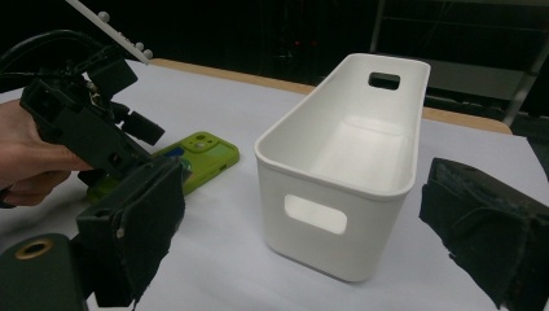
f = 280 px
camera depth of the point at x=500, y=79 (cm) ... 141.5
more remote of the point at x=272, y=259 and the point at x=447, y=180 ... point at x=272, y=259
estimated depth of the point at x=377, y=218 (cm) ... 15.5
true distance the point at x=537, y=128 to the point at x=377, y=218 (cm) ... 218.3
